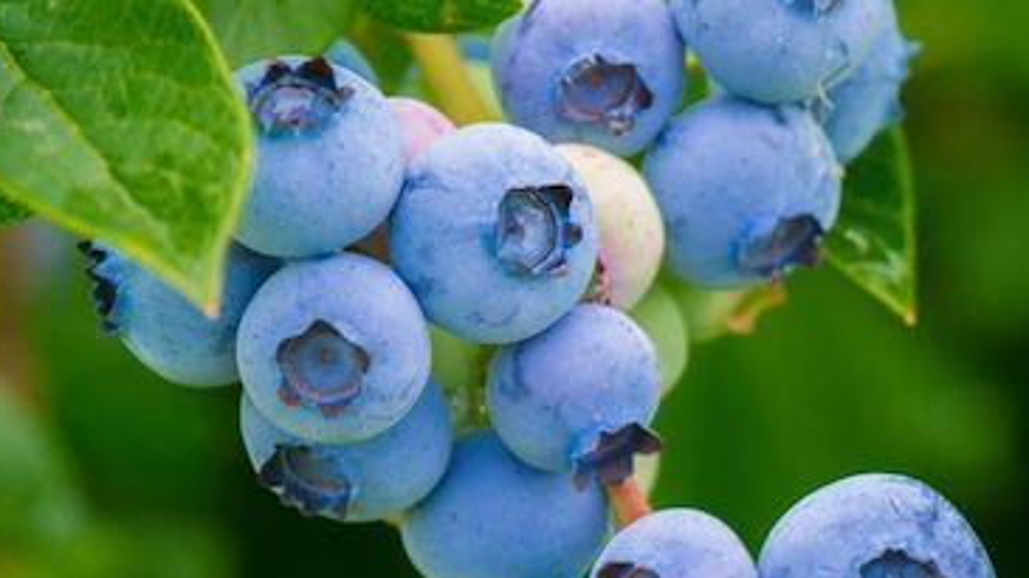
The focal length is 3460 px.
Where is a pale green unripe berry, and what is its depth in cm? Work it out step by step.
Pixel: (621, 224)
Endpoints: (590, 145), (641, 297)
Size in the image = √((641 − 590)² + (297 − 145)²) = 160 px
Physical size ≈ 1.2 cm
Distance from the camera = focal length × physical size ÷ size in the image = 3460 × 1.2 ÷ 160 = 25.9 cm
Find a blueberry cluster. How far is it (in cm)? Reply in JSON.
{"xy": [601, 367], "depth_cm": 25.0}
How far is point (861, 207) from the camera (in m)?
0.301
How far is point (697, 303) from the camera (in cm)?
28.2
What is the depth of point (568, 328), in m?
0.253
